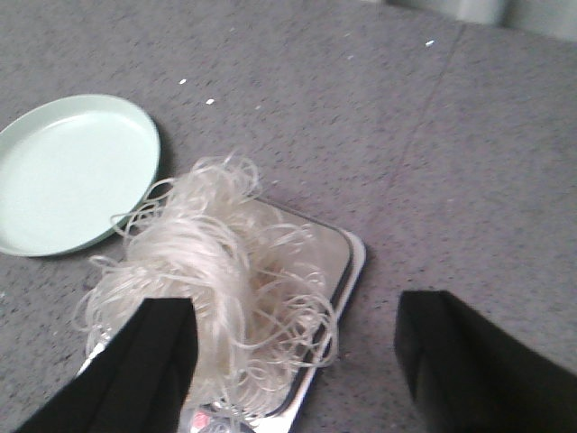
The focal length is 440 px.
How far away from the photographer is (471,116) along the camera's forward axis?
41.9 centimetres

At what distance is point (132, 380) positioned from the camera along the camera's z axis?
0.079 m

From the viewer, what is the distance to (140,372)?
0.265ft

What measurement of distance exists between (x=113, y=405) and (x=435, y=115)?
408 mm

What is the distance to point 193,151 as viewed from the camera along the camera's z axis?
43.5 centimetres

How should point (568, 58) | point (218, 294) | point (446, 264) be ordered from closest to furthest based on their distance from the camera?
point (218, 294) → point (446, 264) → point (568, 58)

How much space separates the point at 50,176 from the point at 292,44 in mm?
288

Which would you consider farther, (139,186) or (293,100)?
(293,100)

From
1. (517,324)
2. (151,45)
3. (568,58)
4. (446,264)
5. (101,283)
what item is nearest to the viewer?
(101,283)

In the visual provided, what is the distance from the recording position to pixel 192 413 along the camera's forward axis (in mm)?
293

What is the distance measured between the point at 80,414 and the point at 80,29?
58.8 centimetres

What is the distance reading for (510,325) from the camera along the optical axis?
0.321 metres

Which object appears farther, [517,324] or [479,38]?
[479,38]

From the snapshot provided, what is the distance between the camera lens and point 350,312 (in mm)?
339

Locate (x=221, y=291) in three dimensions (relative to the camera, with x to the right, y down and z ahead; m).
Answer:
(-0.035, 0.047, 0.241)

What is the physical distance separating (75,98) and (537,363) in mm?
487

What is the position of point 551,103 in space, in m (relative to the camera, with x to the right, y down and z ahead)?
(0.247, -0.096, 0.417)

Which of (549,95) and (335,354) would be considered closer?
(335,354)

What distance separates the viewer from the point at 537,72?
43.8 cm

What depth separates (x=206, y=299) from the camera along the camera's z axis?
243mm

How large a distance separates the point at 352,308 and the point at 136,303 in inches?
6.47

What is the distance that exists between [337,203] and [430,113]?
13.3 centimetres

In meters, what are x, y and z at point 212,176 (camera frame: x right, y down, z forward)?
(-0.049, -0.020, 0.298)
